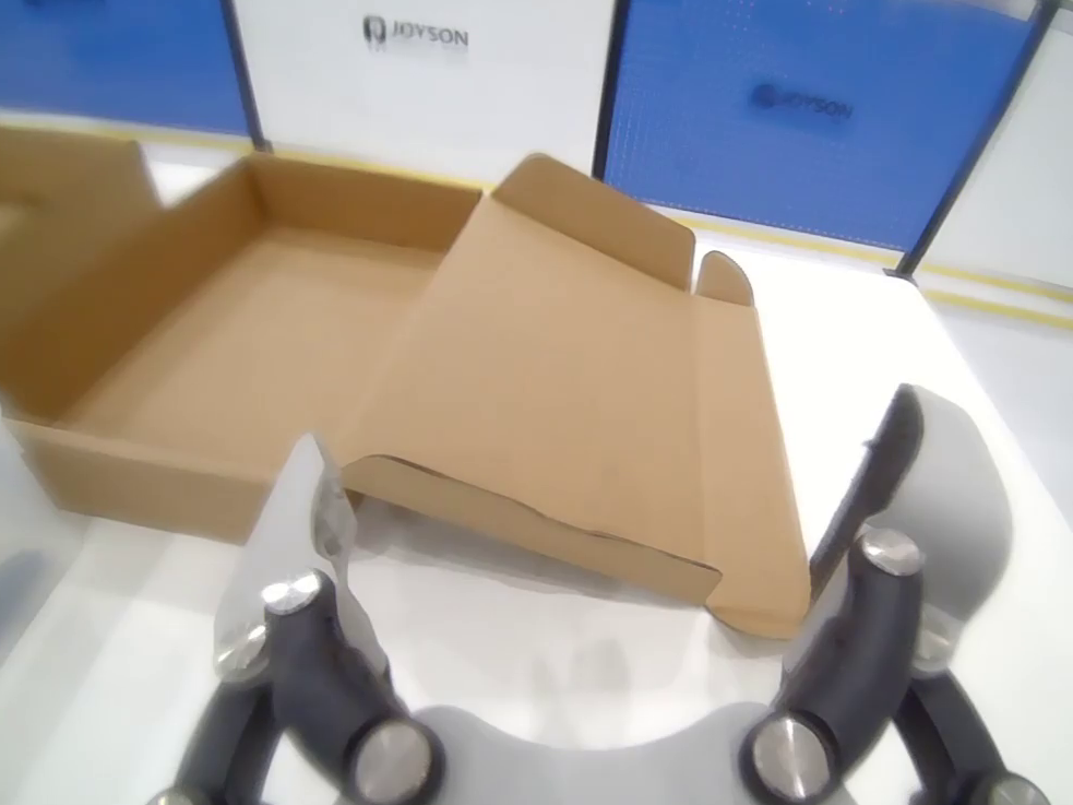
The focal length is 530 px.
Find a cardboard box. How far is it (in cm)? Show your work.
Position in the image: (514, 366)
Endpoints: (54, 289), (776, 417)
Apparent size = √((776 - 54)² + (417 - 289)²) = 733 px
Actual size ≈ 48.7 cm
Depth = focal length × actual size / apparent size = 530 × 48.7 / 733 = 35.2 cm
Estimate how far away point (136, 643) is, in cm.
23.5
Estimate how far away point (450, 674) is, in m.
0.248
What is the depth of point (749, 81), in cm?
196.8
